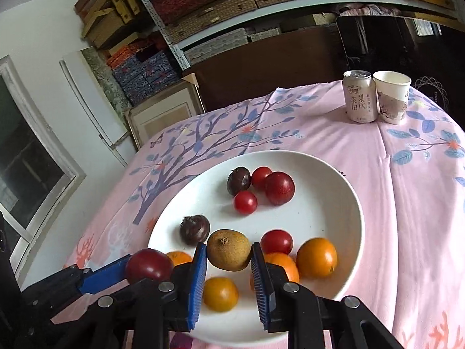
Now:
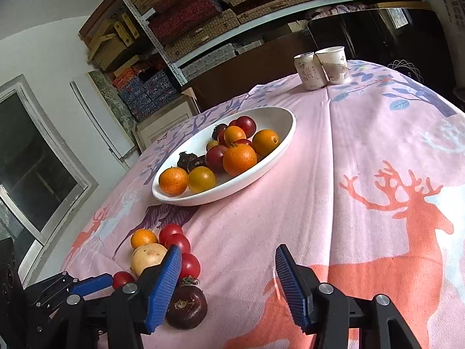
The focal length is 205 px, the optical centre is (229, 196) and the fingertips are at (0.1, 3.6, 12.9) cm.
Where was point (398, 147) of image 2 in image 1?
[460, 286]
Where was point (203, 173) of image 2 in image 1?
[221, 289]
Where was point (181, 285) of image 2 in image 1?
out of view
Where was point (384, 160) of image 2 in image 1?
[444, 311]
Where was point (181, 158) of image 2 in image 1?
[185, 227]
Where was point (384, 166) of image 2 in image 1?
[441, 321]
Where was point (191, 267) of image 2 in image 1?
out of view
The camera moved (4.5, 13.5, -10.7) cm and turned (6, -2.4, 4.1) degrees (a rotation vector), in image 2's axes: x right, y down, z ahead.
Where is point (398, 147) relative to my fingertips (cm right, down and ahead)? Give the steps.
Match in image 1: (460, 286)
Lens distortion: too large to triangulate
Depth ≈ 16.4 cm
Right of the camera ≈ 18.8 cm
Down from the camera ≈ -5.5 cm
Offset = (right, down, depth) - fingertips = (18.8, -5.5, 16.4) - (0.1, 3.6, 12.9) = (18.7, -9.1, 3.5) cm
Would the fingertips close on that exact spot? no
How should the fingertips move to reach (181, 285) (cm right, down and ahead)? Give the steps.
Match in image 1: out of view, so can't triangulate
Depth ≈ 17.2 cm
Right of the camera ≈ -4.4 cm
Down from the camera ≈ 8.1 cm
Offset = (right, down, depth) - fingertips = (-4.4, 8.1, 17.2) - (0.1, 3.6, 12.9) = (-4.5, 4.5, 4.3) cm
Would the fingertips close on that exact spot? no
